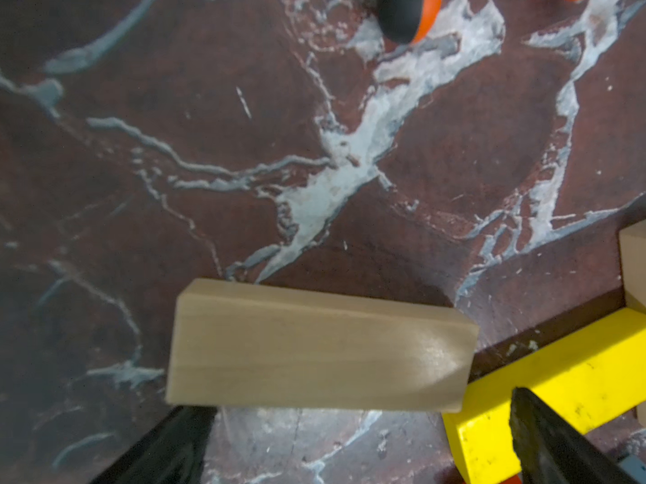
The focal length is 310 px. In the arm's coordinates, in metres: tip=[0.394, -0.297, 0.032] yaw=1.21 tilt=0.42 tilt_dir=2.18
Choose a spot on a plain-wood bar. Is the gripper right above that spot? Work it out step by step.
Plain-wood bar: pixel (321, 348)
Going straight down, the gripper lands at: (360, 402)
Gap right in the image ≈ -0.012 m
Gap up in the image ≈ 0.019 m
Image right, in the arm's axes = (cos(yaw), sin(yaw)) = (cos(1.21), sin(1.21)) = (0.353, 0.936)
Image up, in the arm's axes = (-sin(yaw), cos(yaw)) = (-0.936, 0.353)
Move = gap right * image right + gap up * image up = -0.012 * (0.353, 0.936) + 0.019 * (-0.936, 0.353) = (-0.022, -0.005) m
Goal = tip + move = (0.394, -0.297) + (-0.022, -0.005) = (0.372, -0.302) m
Distance to move = sqrt((-0.022)^2 + (-0.005)^2) = 0.023 m
Lined up (within 0.02 m)? 0.023 >= 0.02, so no
